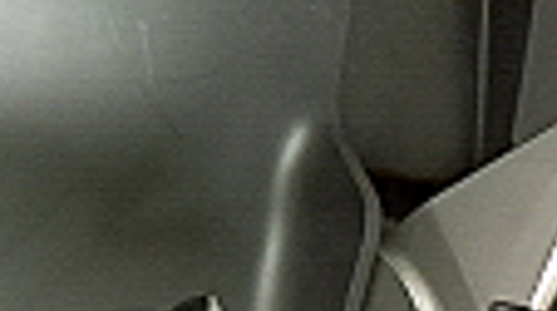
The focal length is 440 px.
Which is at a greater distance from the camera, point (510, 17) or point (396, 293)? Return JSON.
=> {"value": "point (510, 17)"}
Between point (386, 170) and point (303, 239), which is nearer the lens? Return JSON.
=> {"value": "point (303, 239)"}
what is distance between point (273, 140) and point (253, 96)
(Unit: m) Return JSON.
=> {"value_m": 0.027}
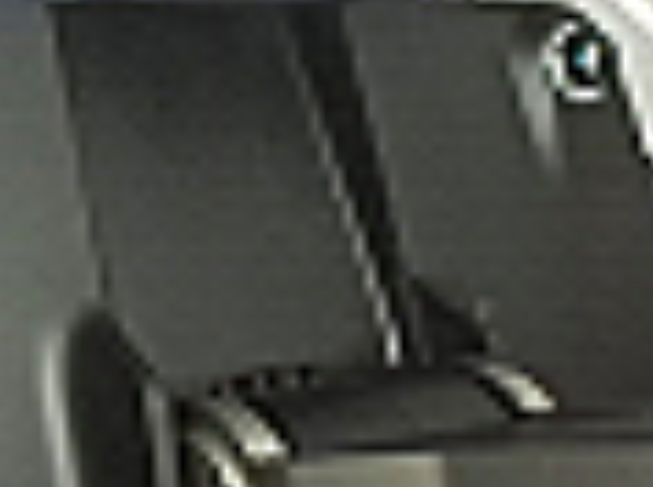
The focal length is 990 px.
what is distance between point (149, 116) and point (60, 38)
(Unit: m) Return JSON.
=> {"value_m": 0.070}
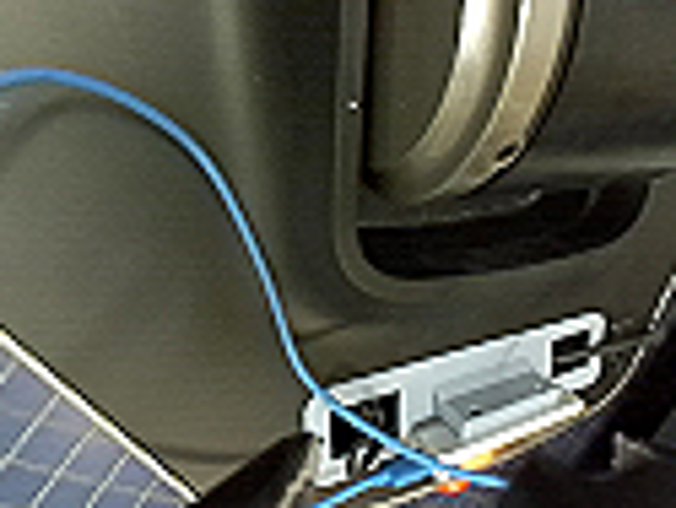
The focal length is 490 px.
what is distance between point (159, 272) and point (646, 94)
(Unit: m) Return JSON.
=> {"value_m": 0.185}
